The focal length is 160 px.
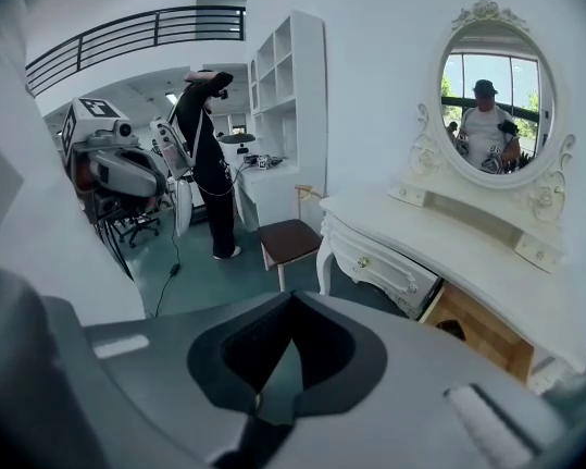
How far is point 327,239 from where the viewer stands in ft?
2.399

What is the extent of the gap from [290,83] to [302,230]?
1.198 meters

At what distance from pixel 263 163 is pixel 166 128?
2.417ft

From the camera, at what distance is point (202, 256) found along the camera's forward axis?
5.280 feet

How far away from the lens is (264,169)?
1256 mm

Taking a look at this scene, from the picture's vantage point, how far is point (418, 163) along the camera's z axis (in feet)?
1.976

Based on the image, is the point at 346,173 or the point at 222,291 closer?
the point at 346,173

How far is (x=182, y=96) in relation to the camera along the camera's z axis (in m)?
0.706

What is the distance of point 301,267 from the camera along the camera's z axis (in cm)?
145.4

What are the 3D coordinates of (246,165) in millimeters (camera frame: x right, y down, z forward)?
(-415, -597, 1338)

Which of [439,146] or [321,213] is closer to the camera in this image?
[439,146]

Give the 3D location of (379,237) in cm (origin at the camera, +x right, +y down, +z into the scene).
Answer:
(26.5, 1.4, 47.0)

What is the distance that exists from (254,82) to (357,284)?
226.2 centimetres

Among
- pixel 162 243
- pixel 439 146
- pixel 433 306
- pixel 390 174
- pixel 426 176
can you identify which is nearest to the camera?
pixel 433 306

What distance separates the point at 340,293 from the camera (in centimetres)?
121.6

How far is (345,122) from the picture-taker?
0.929m

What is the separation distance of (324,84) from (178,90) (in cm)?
384.2
